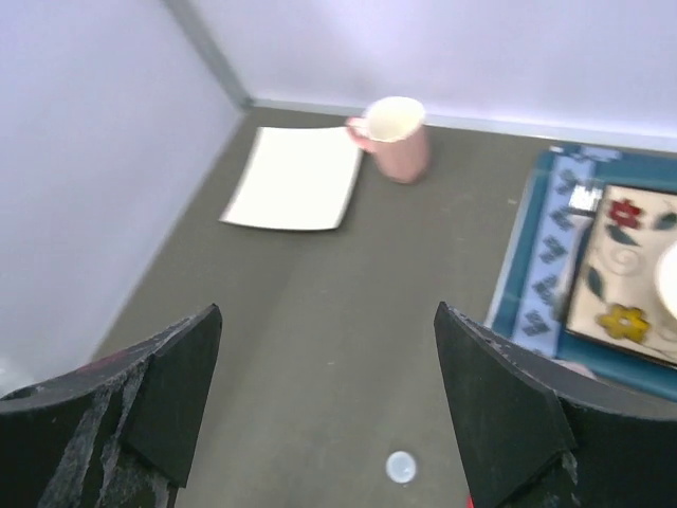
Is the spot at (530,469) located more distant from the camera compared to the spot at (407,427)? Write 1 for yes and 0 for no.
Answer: 0
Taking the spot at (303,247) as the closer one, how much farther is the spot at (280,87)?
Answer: 7.0 inches.
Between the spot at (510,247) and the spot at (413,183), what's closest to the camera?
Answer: The spot at (510,247).
